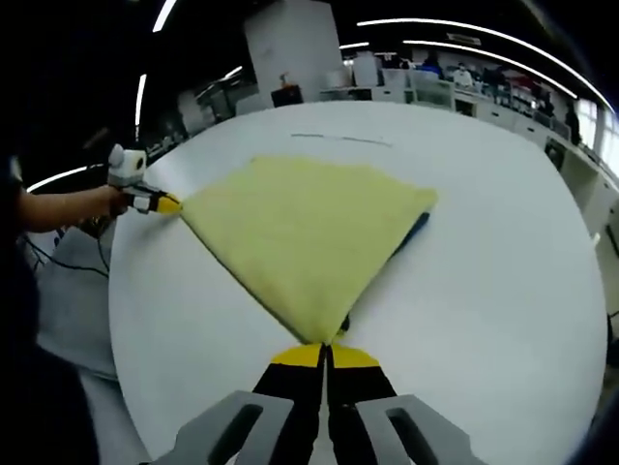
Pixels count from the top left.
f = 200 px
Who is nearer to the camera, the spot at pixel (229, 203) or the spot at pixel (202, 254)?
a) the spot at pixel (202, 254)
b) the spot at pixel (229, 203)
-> a) the spot at pixel (202, 254)
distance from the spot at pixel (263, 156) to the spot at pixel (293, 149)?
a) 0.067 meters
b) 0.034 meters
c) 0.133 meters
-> a) 0.067 meters
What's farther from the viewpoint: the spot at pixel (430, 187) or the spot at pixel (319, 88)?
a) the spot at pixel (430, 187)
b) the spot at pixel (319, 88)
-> b) the spot at pixel (319, 88)
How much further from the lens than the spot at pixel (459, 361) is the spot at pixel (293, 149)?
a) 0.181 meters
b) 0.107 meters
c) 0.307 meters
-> c) 0.307 meters
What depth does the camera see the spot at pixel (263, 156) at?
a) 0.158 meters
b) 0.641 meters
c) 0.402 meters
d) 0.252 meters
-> c) 0.402 meters
